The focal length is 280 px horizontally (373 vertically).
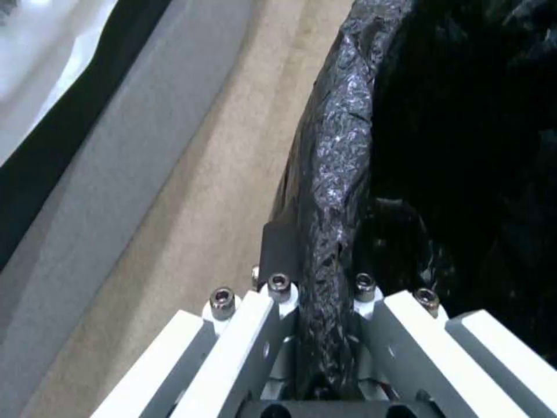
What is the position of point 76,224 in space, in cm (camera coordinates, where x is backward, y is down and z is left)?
(-40.6, 1.4, 29.5)

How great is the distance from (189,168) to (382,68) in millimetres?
516

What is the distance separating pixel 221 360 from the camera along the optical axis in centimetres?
7.1

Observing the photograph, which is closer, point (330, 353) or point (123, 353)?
point (330, 353)

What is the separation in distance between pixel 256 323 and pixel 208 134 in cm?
57.1

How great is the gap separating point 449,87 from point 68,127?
394 mm

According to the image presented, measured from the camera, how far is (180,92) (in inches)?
21.00

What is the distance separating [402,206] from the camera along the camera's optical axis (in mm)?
237

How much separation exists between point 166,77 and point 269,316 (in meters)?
0.490

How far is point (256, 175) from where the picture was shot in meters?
0.561

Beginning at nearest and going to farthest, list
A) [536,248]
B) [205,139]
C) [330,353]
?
[330,353], [536,248], [205,139]

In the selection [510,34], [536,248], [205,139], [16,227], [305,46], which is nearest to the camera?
[510,34]

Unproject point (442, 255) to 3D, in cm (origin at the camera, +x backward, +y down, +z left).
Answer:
(-23.8, 2.7, -13.6)

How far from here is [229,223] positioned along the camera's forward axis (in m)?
0.523

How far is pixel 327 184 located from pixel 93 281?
0.506 meters

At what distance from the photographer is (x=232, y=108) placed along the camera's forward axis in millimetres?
636

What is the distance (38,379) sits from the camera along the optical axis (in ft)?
1.419

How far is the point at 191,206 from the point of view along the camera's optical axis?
1.785 ft

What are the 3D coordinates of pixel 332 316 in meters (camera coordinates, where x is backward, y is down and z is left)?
(-0.086, 0.024, -0.016)

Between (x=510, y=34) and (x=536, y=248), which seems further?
(x=536, y=248)

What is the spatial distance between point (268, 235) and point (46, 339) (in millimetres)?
482

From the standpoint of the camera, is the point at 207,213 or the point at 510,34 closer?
the point at 510,34

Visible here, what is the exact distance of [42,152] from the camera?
310 mm
